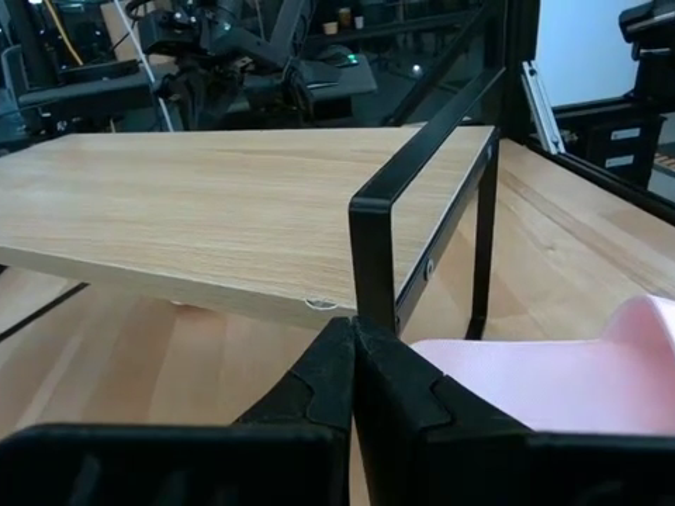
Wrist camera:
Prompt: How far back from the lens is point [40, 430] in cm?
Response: Estimated at 3.3 cm.

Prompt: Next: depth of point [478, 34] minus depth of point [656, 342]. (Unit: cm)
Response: by 45.2 cm

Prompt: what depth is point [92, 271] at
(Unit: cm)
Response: It's about 19.1 cm away.

